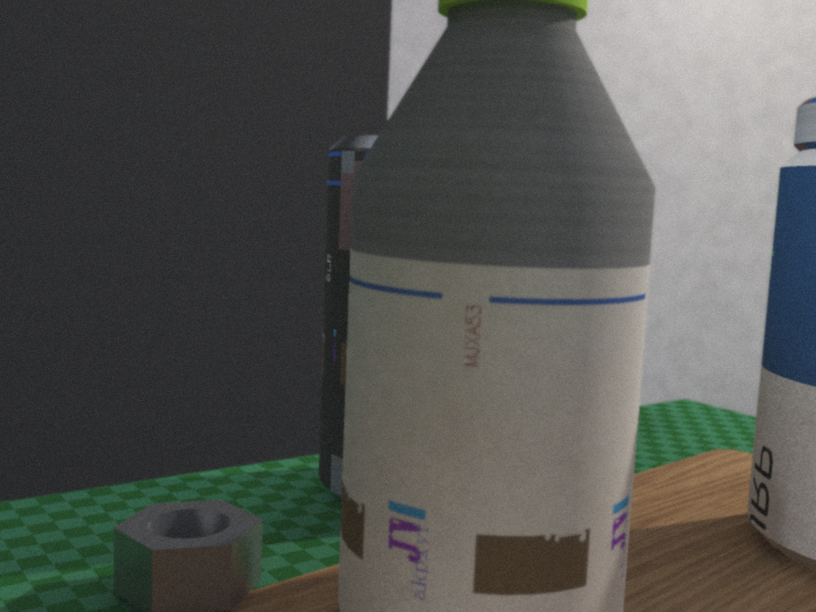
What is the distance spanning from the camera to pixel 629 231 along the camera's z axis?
0.167 m

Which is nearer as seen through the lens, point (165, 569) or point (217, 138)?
point (165, 569)

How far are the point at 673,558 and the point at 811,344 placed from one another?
0.073 meters

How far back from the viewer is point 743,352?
305.7 cm

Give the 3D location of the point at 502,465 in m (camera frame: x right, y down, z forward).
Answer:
(0.017, 0.029, 0.163)

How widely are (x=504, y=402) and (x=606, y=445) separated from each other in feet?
0.078

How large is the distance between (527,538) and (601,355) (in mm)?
36

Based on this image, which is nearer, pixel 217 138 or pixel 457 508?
pixel 457 508

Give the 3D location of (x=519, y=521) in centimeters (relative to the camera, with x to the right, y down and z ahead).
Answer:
(2.0, 3.9, 16.4)

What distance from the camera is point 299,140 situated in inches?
27.27

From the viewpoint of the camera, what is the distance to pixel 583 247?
16.1cm

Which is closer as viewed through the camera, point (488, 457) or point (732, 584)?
point (488, 457)

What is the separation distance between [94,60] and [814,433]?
512mm

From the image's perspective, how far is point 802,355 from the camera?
255 mm

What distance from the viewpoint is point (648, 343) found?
119.56 inches

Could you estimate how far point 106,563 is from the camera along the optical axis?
249 millimetres

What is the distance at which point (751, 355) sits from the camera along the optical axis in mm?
3059
